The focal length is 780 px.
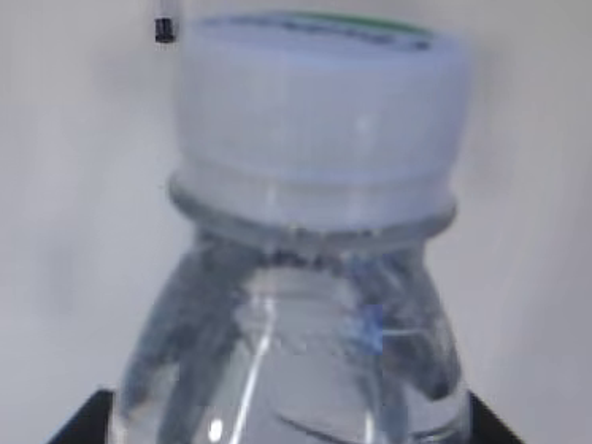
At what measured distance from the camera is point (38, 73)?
34.1 centimetres

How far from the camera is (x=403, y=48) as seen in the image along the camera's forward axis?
0.33 m

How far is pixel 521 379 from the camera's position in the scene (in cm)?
32.5

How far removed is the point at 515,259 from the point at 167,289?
0.15 metres

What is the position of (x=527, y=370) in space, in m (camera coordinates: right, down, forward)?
(0.096, 0.062, 0.325)

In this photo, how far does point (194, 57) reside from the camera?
337 mm

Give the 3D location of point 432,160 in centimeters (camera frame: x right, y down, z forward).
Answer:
(5.7, -2.5, 32.7)

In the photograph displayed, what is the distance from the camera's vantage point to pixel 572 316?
0.33m

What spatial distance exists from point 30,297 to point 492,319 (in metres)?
0.20

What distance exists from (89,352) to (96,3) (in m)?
0.15

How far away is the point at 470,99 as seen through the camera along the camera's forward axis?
0.33m

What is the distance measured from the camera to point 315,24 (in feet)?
1.09

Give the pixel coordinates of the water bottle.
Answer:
(297, 376)

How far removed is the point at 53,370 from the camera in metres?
0.34

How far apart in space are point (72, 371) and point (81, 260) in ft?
0.16
